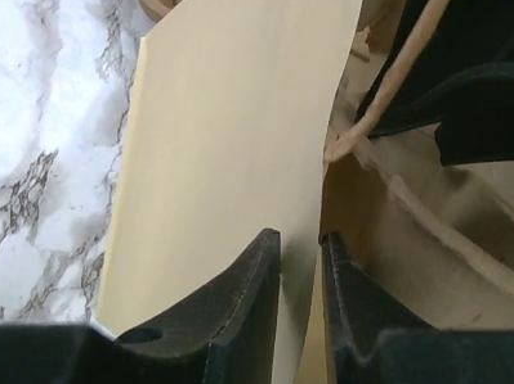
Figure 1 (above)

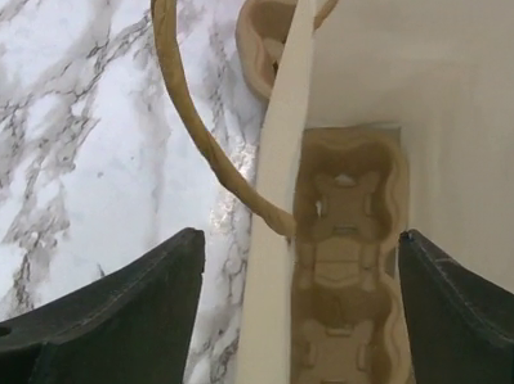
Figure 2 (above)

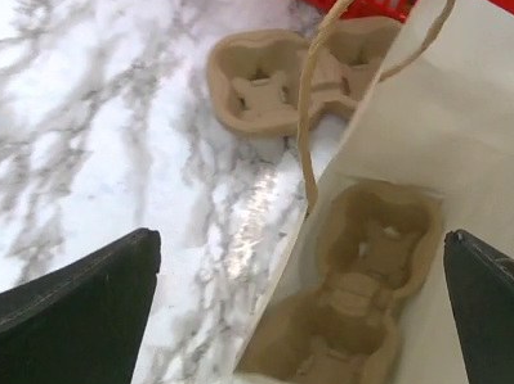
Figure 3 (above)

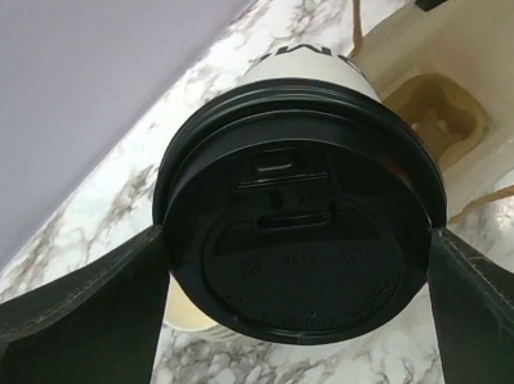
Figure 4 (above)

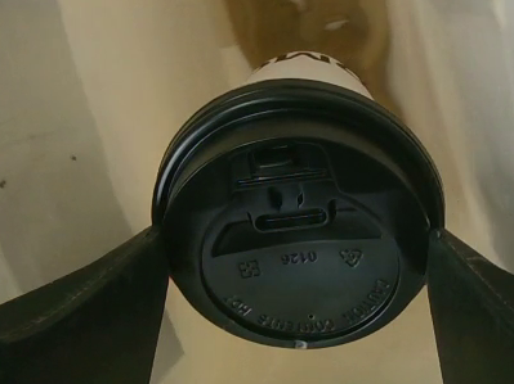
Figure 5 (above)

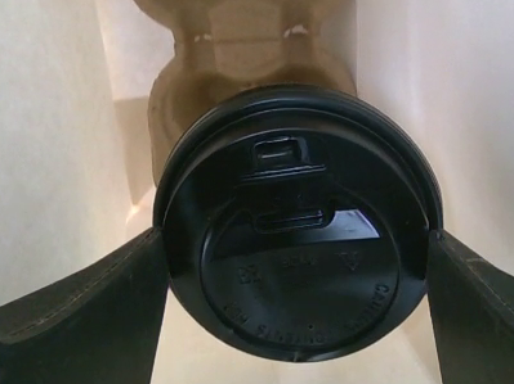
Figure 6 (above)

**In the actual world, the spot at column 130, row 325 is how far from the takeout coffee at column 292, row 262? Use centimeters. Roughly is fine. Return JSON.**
{"value_cm": 5}

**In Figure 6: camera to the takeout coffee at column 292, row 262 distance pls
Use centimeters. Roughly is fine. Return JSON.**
{"value_cm": 14}

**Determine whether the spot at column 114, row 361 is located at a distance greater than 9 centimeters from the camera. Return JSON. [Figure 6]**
{"value": true}

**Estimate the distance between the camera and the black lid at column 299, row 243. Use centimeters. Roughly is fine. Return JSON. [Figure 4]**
{"value_cm": 14}

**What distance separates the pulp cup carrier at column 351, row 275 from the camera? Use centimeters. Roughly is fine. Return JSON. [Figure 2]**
{"value_cm": 37}

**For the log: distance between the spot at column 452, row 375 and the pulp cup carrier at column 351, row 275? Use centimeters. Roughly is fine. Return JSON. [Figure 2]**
{"value_cm": 29}

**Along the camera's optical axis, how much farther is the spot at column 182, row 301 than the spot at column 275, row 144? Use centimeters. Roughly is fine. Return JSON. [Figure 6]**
{"value_cm": 2}

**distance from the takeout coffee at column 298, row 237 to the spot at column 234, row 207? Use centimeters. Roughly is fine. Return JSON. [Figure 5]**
{"value_cm": 2}

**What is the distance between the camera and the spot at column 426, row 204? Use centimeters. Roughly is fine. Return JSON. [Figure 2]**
{"value_cm": 34}

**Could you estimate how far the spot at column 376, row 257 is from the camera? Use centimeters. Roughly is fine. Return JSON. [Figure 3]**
{"value_cm": 46}

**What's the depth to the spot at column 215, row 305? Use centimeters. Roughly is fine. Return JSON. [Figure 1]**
{"value_cm": 9}

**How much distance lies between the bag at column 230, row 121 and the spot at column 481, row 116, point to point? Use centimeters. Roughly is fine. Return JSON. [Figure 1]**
{"value_cm": 9}

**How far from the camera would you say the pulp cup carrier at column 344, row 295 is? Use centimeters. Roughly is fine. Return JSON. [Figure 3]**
{"value_cm": 41}

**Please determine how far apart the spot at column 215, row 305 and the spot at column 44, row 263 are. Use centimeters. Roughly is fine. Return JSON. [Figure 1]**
{"value_cm": 34}

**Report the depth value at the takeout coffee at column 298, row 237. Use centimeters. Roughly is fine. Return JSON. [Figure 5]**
{"value_cm": 14}

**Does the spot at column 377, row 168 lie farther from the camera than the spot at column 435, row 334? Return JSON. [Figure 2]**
{"value": true}

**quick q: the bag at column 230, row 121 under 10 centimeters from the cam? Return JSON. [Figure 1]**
{"value": false}

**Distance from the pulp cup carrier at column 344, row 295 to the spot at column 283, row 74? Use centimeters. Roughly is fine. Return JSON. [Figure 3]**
{"value_cm": 24}

